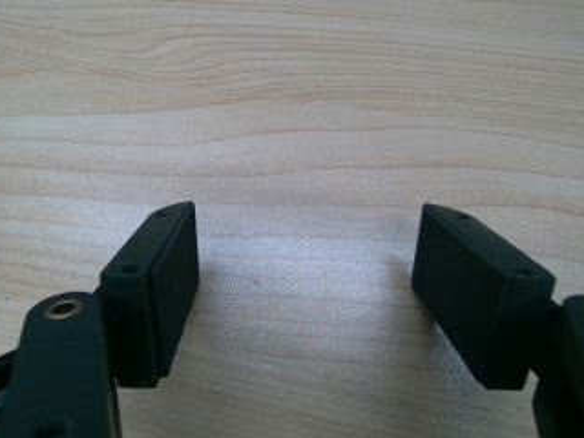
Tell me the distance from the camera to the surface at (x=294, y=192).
4.8 inches
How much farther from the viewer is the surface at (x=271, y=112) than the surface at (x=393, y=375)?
1.5 inches
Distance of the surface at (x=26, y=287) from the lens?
4.1 inches
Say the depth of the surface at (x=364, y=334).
4.0 inches
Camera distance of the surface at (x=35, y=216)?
4.5 inches
